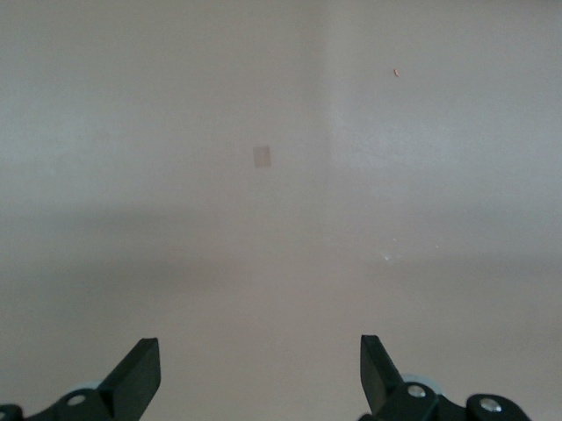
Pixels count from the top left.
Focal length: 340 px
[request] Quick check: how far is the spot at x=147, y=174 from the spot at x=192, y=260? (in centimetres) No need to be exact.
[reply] 14 centimeters
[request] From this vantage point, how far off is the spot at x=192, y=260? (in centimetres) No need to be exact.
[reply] 50 centimeters
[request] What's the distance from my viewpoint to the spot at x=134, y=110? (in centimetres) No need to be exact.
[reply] 46 centimeters
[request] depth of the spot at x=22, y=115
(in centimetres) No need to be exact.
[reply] 45 centimeters
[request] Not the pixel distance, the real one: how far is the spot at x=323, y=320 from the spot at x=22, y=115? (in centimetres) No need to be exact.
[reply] 52 centimeters
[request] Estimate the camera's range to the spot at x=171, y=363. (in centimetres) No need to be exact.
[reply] 53 centimeters
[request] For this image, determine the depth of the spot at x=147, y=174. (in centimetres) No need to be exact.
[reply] 48 centimeters
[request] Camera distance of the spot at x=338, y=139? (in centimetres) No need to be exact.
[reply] 49 centimeters
